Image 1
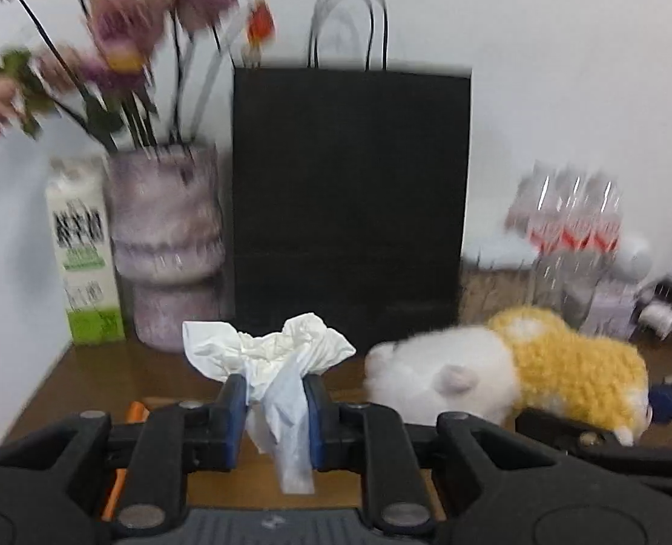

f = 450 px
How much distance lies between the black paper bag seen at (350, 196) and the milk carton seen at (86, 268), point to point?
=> roughly 31.8 cm
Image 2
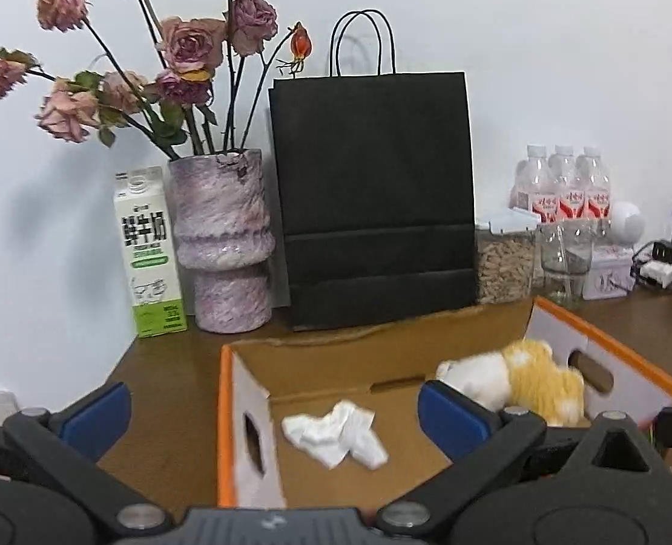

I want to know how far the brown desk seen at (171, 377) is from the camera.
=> roughly 48.5 cm
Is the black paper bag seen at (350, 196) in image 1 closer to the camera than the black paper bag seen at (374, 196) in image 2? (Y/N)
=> Y
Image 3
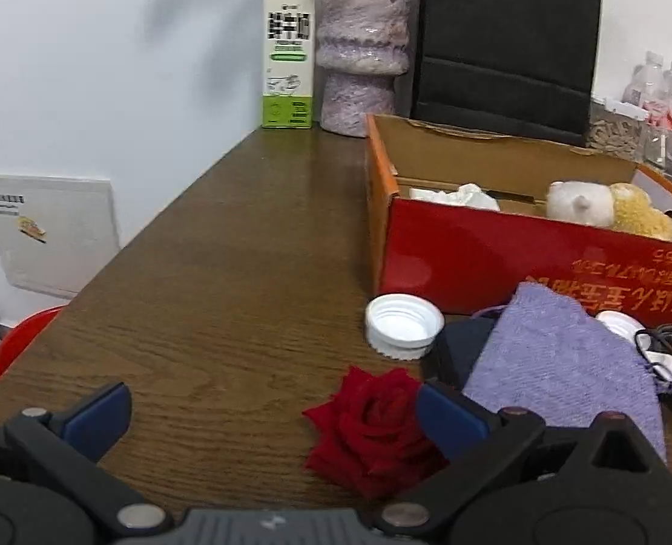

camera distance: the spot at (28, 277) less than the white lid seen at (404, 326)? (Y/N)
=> N
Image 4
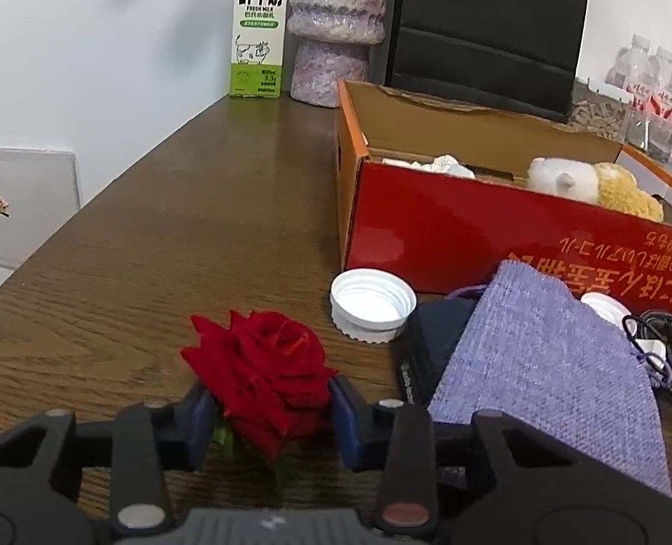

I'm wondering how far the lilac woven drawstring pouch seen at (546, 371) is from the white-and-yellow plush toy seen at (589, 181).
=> roughly 26.8 cm
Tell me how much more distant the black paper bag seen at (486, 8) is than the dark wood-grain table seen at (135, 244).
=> roughly 24.1 cm
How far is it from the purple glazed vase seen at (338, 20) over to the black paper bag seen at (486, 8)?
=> roughly 19.8 cm
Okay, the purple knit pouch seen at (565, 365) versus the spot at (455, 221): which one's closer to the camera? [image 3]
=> the purple knit pouch seen at (565, 365)
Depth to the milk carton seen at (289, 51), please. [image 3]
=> roughly 58.5 cm
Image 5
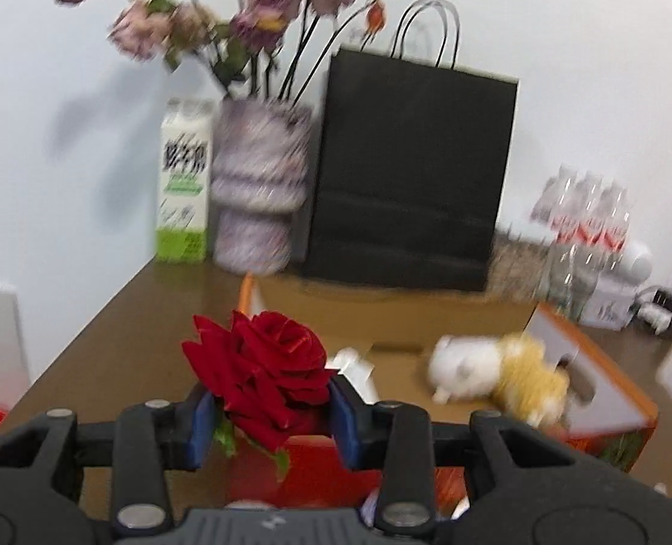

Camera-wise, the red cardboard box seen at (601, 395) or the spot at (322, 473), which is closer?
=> the spot at (322, 473)
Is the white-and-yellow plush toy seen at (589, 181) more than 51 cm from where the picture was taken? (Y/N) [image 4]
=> N
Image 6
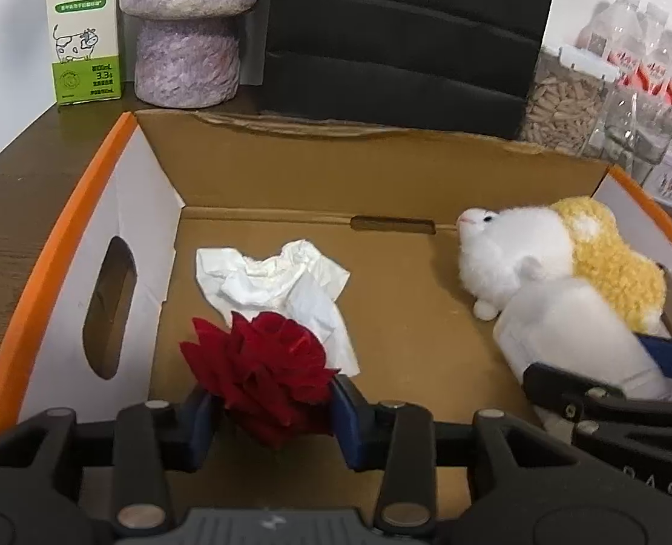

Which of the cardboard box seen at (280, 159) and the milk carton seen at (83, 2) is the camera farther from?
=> the milk carton
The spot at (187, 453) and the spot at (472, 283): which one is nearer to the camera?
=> the spot at (187, 453)
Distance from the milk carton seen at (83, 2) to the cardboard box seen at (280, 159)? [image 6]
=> roughly 28.9 cm
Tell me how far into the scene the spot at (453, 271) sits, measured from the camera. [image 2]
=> roughly 60.5 cm
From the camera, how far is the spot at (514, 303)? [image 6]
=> roughly 20.9 cm
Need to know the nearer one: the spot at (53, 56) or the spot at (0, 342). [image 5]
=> the spot at (53, 56)
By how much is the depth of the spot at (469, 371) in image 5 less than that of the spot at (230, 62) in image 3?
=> 30.7 cm
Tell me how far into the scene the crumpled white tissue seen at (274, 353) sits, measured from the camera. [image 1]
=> roughly 14.7 cm
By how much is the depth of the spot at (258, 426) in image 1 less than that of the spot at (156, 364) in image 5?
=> 24.8 cm
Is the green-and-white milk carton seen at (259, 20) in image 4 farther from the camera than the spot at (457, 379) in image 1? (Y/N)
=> Y
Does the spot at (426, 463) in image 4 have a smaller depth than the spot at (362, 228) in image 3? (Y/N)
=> Y
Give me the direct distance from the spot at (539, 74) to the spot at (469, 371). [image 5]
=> roughly 53.3 cm
